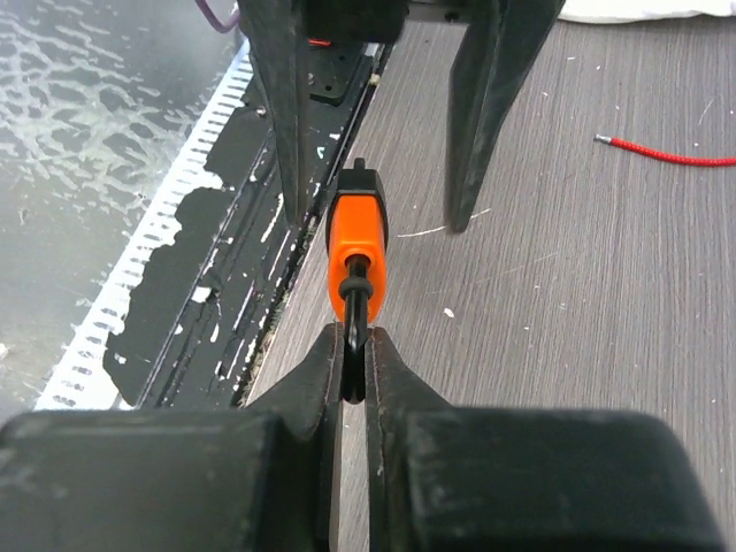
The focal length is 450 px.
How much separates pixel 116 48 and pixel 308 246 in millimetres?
295

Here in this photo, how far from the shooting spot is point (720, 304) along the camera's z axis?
332mm

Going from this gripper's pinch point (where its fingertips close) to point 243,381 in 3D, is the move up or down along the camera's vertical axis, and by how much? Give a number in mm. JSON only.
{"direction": "down", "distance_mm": 52}

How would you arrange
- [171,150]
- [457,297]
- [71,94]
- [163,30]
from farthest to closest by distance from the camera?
[163,30], [71,94], [171,150], [457,297]

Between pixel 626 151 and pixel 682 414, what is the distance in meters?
0.221

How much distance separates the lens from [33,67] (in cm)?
42.9

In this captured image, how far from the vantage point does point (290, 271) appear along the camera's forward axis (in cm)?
34.6

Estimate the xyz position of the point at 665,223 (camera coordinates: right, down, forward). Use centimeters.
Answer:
(24.4, -4.6, 36.0)

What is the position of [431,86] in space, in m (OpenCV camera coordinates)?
(0.065, -0.181, 0.420)

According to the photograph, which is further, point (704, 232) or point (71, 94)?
point (71, 94)

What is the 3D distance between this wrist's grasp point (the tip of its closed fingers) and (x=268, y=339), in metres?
0.189

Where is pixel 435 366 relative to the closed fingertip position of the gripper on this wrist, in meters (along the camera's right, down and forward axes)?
(0.053, 0.042, 0.166)

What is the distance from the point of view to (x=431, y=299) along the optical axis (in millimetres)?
336

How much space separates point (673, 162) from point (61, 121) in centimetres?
53.9

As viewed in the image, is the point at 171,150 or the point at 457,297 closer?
the point at 457,297

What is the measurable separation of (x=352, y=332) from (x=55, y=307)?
0.989 ft

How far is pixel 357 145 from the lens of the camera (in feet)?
1.290

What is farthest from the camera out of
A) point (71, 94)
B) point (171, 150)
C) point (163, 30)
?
point (163, 30)

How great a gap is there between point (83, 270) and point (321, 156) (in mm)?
209

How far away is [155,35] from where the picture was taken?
44.6 centimetres

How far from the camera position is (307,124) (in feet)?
0.476

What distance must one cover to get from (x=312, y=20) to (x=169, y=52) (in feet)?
1.119

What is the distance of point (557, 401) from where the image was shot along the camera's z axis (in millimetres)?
304

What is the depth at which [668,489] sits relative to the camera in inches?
1.22

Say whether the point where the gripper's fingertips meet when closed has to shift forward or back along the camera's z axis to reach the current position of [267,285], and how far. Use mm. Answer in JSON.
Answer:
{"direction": "forward", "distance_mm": 191}

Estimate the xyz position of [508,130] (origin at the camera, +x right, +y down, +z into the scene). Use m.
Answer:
(0.130, -0.134, 0.399)

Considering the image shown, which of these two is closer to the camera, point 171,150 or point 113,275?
point 113,275
